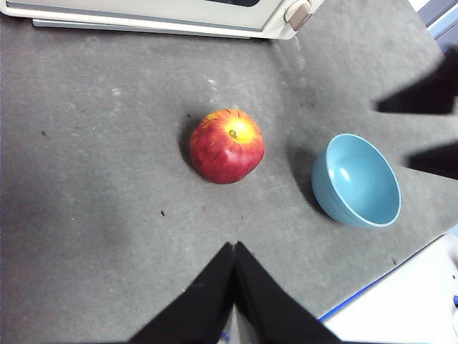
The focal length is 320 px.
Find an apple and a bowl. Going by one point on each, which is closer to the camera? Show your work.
Apple: pixel (226, 143), depth ≈ 30.9 cm
Bowl: pixel (355, 186), depth ≈ 45.6 cm
Comparison: 30.9 < 45.6
Closer: apple
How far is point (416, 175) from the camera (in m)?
0.577
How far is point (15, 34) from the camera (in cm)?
31.5
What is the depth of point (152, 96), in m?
0.366
